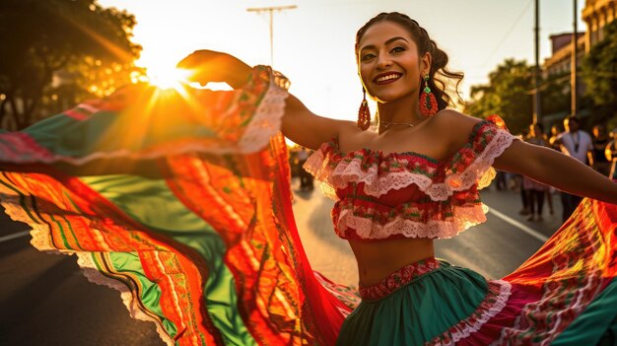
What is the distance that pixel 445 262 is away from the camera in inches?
96.7

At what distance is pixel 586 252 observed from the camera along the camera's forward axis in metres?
2.49

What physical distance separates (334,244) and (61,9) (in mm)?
18394

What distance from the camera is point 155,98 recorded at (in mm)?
2025

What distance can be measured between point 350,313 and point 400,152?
0.63 meters

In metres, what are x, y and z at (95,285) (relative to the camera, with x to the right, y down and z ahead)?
(-2.24, 1.18, 7.08)

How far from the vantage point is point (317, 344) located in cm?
226

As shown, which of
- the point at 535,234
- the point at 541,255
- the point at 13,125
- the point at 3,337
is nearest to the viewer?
the point at 541,255

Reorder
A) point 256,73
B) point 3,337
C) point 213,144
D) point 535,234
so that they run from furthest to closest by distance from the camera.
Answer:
1. point 535,234
2. point 3,337
3. point 256,73
4. point 213,144

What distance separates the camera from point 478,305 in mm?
2248

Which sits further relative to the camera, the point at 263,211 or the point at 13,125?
the point at 13,125

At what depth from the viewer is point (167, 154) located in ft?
6.24

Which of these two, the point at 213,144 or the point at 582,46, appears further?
the point at 582,46

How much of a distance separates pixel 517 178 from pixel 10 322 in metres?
20.3

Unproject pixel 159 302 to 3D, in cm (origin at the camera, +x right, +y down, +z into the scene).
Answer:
(-54, 46, 242)

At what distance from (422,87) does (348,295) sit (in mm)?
892

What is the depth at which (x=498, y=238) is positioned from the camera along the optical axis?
34.3 feet

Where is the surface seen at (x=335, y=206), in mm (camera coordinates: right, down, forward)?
(102, 126, 2541)

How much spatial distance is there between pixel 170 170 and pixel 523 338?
1180 millimetres

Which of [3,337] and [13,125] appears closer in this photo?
[3,337]

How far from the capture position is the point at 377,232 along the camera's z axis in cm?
232

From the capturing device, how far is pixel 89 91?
136 ft

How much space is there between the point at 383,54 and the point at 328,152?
437 millimetres
